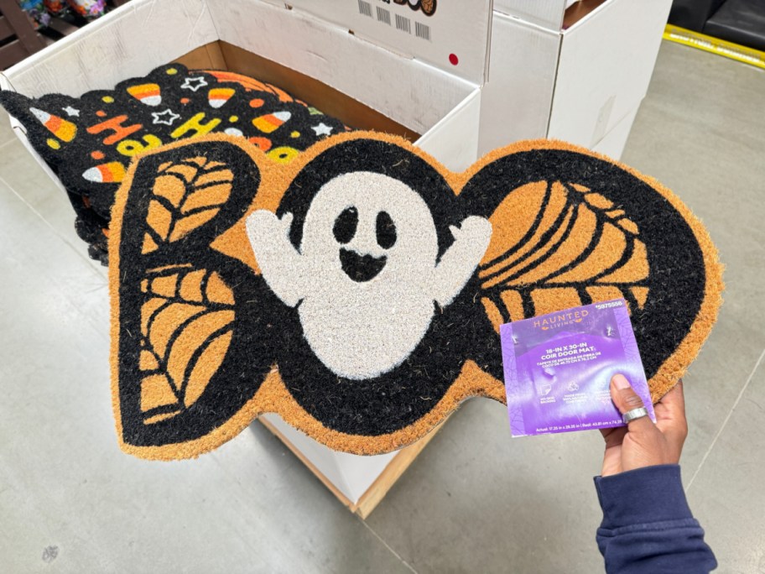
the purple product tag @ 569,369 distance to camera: 0.715 m.
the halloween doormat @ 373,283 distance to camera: 0.818 m.
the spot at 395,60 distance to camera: 1.056 m.
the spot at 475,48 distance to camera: 0.917 m.
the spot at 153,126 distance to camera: 1.171 m.
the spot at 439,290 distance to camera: 0.806 m.
